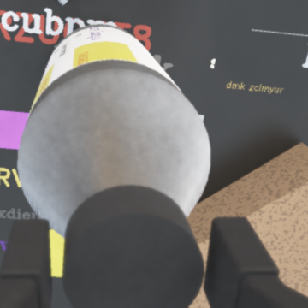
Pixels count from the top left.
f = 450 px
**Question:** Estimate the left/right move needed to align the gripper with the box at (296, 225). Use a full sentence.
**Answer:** The left-right offset of the box at (296, 225) with respect to the end effector is 11.4 centimetres right.

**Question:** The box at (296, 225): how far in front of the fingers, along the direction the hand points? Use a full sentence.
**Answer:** The box at (296, 225) lies ahead of the gripper tips, along the gripper axis, by 13.7 centimetres.

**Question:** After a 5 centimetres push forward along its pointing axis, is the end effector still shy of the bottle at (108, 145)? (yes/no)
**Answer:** No

